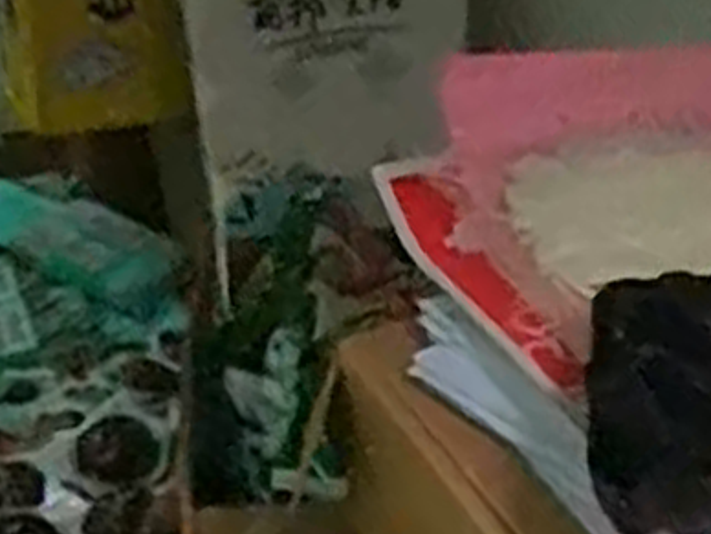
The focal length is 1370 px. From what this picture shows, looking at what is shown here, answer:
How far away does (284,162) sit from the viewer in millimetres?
1054

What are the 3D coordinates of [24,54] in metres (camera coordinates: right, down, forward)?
(-0.291, -0.187, 1.199)

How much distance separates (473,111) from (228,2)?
0.497 meters

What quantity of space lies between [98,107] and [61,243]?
0.209 meters

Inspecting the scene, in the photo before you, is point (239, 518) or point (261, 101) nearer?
point (239, 518)

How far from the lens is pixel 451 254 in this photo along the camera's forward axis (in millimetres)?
511

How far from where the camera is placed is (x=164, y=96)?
126.4 cm

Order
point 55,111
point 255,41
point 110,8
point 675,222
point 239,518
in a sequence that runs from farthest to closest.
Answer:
1. point 55,111
2. point 110,8
3. point 255,41
4. point 239,518
5. point 675,222

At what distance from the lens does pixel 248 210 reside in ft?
3.516

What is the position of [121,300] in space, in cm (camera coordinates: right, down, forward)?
(-22.8, 3.2, 134.1)

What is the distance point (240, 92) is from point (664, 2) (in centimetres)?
35.4

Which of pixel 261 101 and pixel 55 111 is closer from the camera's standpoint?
pixel 261 101

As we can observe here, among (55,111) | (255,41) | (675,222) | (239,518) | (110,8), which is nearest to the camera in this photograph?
(675,222)

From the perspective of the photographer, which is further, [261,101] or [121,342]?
[121,342]

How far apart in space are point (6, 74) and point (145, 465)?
391 millimetres

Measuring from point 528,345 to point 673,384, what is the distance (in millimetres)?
87

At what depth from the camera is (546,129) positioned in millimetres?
549

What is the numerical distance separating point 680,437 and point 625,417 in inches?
0.63

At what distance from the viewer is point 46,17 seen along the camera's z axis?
3.764 feet

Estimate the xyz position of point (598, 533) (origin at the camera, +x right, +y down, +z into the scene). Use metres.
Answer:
(0.068, 0.075, 0.389)

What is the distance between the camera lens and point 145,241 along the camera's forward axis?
4.501 ft

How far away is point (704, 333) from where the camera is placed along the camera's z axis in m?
0.394

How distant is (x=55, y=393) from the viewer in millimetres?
1203
